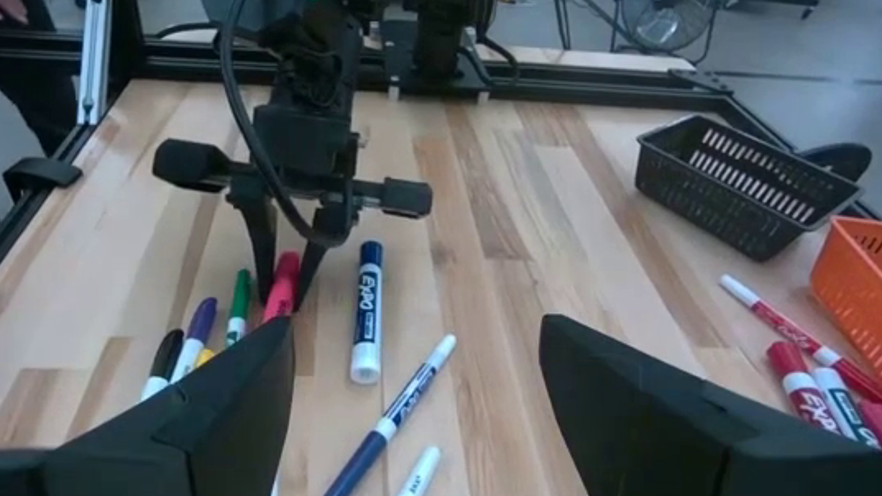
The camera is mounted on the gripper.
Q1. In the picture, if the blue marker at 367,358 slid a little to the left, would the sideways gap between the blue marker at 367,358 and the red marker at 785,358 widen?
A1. yes

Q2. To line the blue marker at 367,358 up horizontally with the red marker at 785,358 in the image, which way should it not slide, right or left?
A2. left

